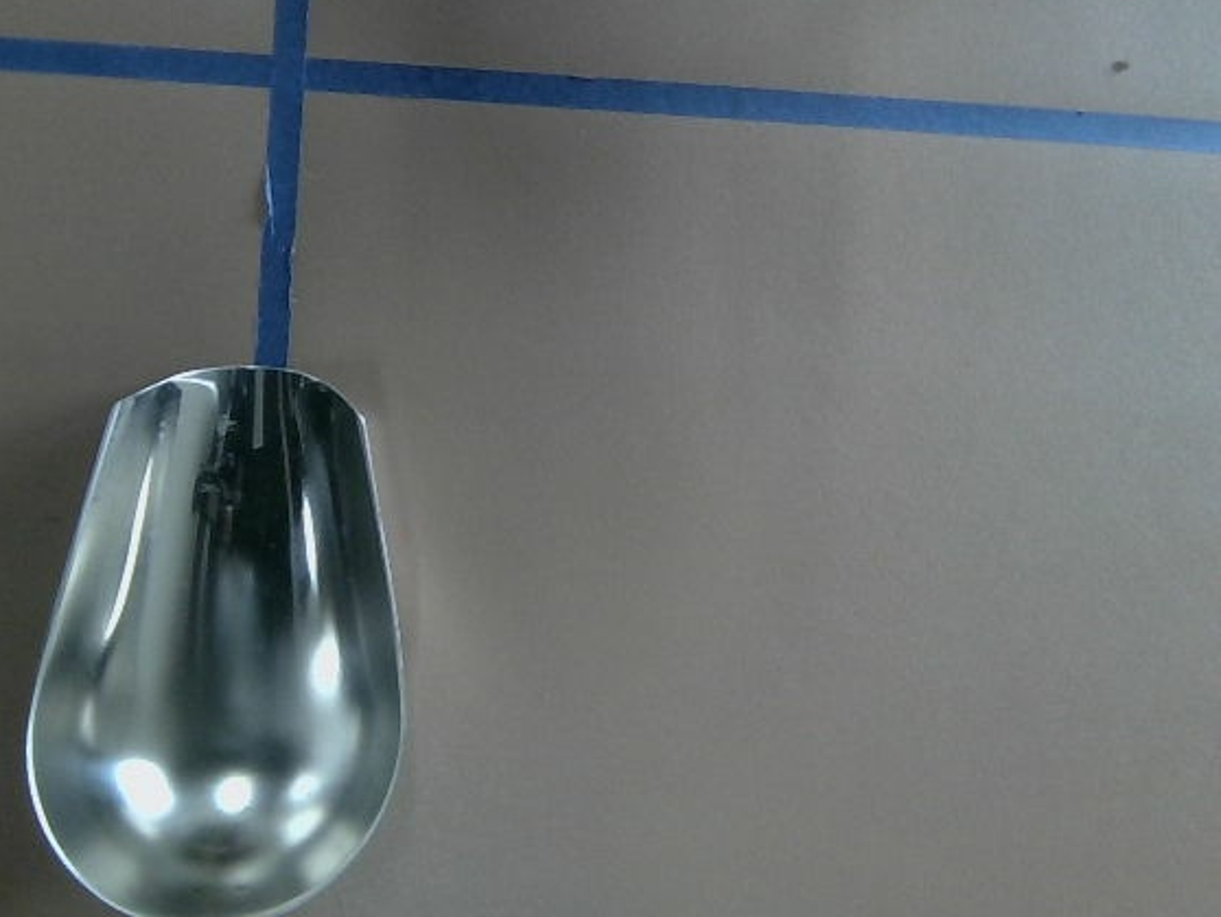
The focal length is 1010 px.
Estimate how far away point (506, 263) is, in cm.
31.2
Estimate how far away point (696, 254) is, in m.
0.315
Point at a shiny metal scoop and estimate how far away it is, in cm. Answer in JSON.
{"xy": [217, 718], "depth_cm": 28.0}
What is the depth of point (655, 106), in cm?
31.4
